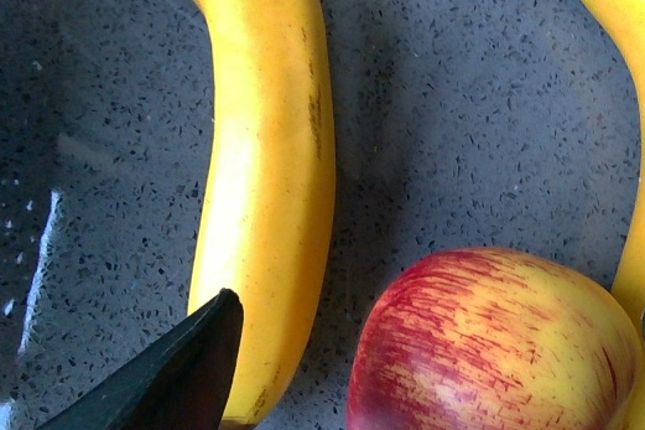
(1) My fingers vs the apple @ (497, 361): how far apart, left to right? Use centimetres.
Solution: 1.1 centimetres right
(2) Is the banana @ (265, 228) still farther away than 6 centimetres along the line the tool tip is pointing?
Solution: no
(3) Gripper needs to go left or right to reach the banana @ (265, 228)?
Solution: left
